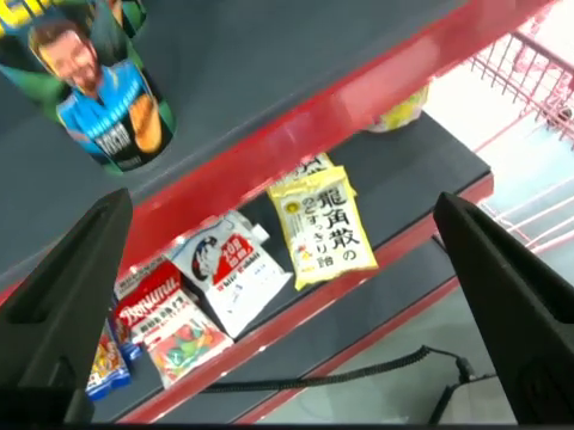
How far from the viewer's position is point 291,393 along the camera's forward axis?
3.126 feet

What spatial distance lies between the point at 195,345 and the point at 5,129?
0.413 meters

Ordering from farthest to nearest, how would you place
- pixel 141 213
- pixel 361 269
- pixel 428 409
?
1. pixel 428 409
2. pixel 361 269
3. pixel 141 213

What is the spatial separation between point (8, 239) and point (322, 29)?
26.6 cm

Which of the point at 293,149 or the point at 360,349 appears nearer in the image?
the point at 293,149

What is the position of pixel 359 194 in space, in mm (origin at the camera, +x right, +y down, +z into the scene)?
(123, -35, 691)

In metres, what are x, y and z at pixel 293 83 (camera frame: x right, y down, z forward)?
(0.004, -0.089, 0.270)

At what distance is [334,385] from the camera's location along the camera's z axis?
3.266 ft

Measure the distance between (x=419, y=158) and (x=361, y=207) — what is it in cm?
13.7

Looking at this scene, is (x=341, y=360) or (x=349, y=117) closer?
(x=349, y=117)

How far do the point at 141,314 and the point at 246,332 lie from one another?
17.2 centimetres

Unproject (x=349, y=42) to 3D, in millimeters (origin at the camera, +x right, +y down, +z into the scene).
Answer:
(43, -119, 278)

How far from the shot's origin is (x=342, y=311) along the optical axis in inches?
39.02

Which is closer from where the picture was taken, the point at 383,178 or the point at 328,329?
the point at 383,178

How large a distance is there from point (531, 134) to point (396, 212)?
2.552ft

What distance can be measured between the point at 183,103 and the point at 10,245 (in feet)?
0.505

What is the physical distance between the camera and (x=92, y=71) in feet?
0.654

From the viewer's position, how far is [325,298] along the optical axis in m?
0.639

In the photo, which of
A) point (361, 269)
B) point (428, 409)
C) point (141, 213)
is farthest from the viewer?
point (428, 409)

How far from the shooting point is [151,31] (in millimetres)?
330

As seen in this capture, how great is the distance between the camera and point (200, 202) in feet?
0.888

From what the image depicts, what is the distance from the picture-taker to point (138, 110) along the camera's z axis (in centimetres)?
23.0

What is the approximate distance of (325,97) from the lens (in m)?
0.274
